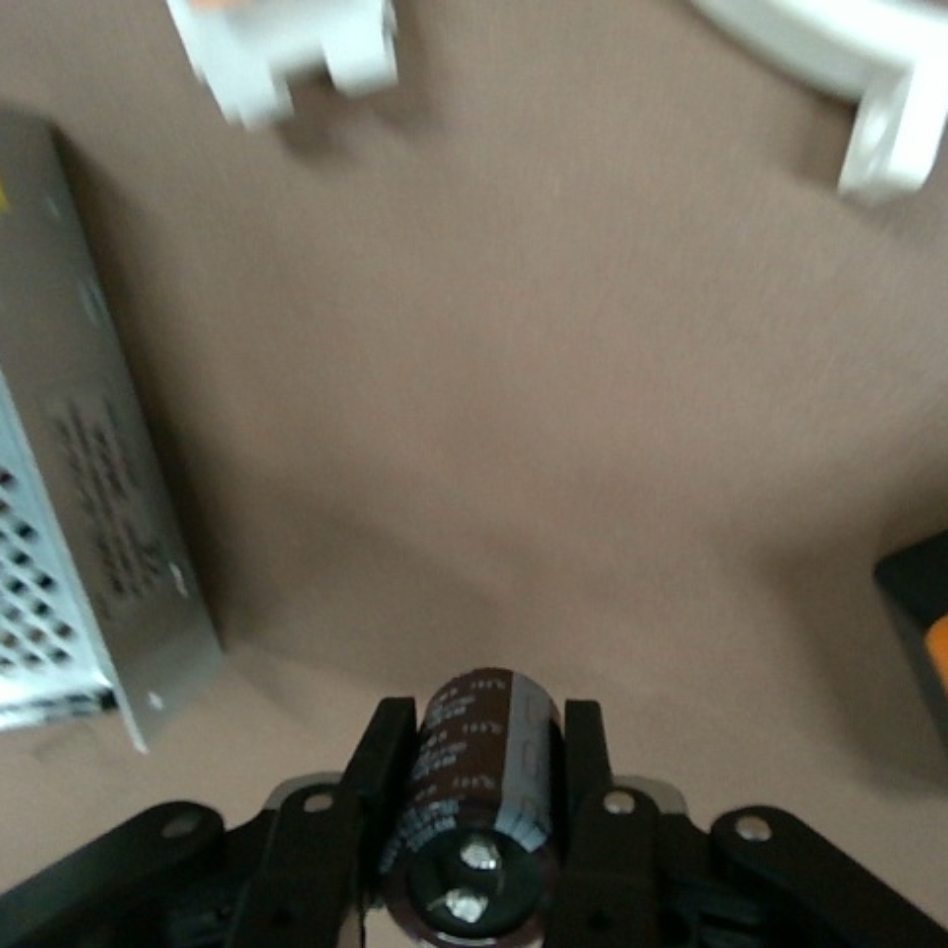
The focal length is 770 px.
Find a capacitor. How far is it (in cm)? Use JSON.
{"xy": [471, 868], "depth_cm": 12.1}
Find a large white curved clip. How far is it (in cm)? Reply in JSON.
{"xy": [881, 54], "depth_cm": 12.5}
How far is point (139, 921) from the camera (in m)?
0.10
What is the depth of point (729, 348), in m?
0.16
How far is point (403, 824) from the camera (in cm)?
12.1
